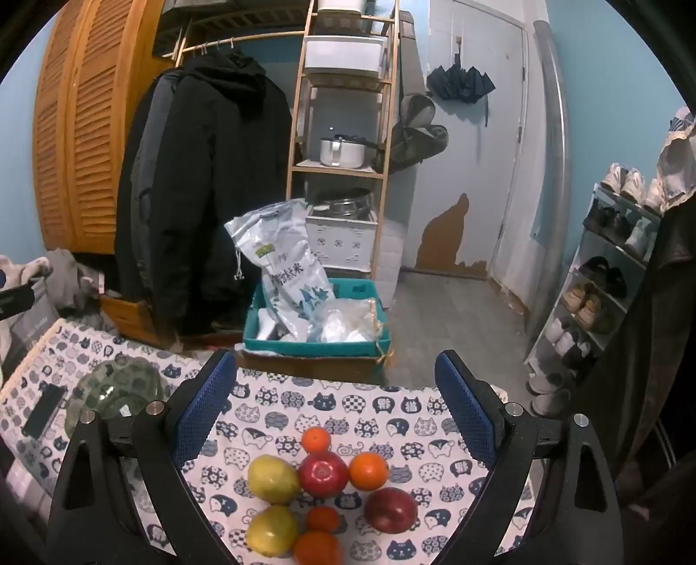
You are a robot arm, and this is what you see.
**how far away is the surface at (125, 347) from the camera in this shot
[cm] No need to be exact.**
46

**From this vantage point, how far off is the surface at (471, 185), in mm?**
1463

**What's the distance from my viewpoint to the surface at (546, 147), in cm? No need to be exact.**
109

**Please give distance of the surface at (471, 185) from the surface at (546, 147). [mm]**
586

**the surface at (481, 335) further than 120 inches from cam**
no

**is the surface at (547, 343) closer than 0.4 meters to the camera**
no

